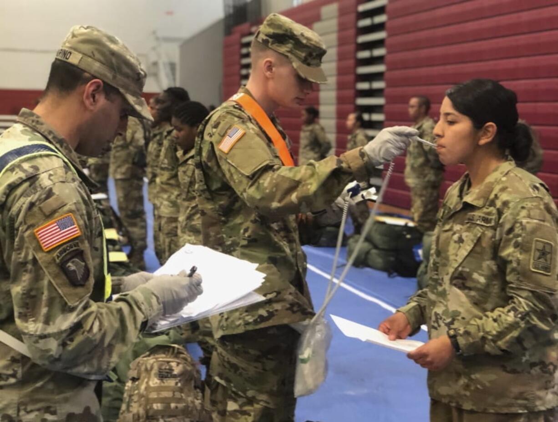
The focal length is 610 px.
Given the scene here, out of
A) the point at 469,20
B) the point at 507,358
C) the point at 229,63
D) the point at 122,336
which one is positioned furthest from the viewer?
the point at 229,63

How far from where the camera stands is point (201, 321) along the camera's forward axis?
3.80 meters

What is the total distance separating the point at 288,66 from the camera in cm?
205

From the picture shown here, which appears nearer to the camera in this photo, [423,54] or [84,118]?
[84,118]

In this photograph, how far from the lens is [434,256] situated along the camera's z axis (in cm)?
202

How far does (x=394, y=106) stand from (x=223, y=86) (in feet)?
28.6

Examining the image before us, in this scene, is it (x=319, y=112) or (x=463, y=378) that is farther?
(x=319, y=112)

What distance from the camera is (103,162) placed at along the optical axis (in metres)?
7.02

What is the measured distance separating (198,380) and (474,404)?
85cm

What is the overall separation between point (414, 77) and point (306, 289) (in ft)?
24.4

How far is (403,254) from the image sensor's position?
643 centimetres

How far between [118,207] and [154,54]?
1189 centimetres

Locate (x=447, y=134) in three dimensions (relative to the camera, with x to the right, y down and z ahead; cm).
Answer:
(53, -24, 193)

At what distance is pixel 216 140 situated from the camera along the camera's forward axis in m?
1.98

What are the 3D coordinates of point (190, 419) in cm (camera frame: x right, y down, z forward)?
(-22, 52, 153)

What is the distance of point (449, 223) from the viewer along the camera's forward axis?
1.97 meters

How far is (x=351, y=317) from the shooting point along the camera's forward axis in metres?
5.08

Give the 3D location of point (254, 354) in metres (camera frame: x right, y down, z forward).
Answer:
(-0.08, 0.49, 2.10)

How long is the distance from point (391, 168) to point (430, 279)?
1.29 ft

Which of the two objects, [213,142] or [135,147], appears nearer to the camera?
[213,142]

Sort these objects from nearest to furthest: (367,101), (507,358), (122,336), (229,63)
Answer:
(122,336)
(507,358)
(367,101)
(229,63)

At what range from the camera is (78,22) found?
16641 mm

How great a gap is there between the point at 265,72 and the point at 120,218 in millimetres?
4982
